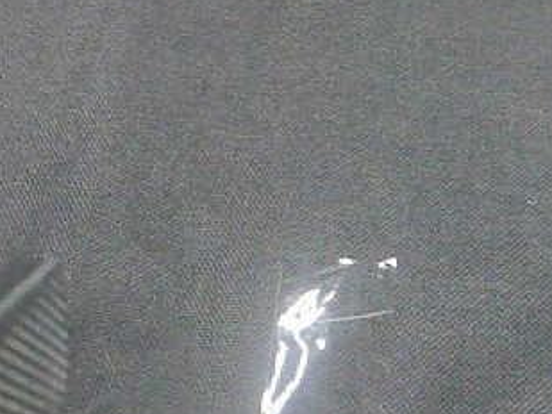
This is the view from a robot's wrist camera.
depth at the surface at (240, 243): 36.2cm.
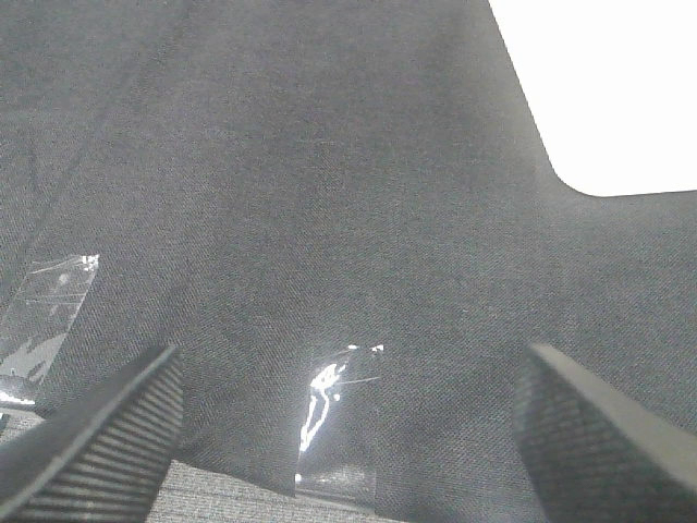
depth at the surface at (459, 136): 45.1cm.
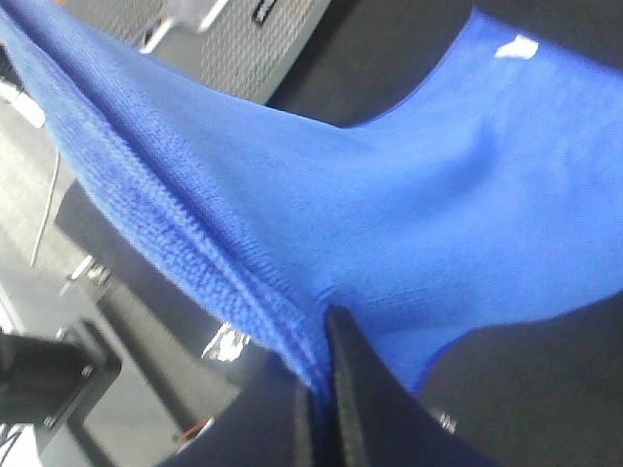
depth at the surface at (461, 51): 55.1cm.
